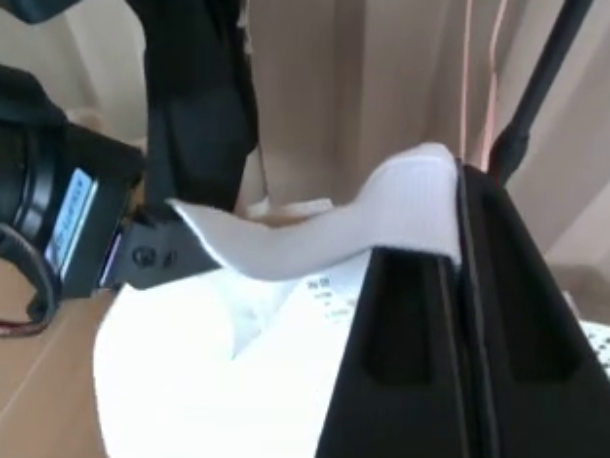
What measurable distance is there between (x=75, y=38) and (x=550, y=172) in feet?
3.037

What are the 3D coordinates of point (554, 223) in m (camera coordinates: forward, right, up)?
(1.115, 0.464, 0.010)

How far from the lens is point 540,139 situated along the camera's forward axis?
951mm

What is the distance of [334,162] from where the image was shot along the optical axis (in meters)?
1.234

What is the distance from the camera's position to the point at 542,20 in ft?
2.434

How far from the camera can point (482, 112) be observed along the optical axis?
3.082ft

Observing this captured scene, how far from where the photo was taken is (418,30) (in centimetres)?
85.6

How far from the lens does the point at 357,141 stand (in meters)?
1.132

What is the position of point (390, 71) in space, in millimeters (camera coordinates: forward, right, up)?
(947, 133, 241)

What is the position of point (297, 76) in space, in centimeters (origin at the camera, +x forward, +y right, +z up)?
(104.5, -0.9, 25.1)

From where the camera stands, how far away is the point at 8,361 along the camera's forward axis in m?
1.326

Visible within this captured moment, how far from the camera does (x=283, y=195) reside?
140.7 centimetres

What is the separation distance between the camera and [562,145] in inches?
36.91

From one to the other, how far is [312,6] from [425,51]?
17.4cm
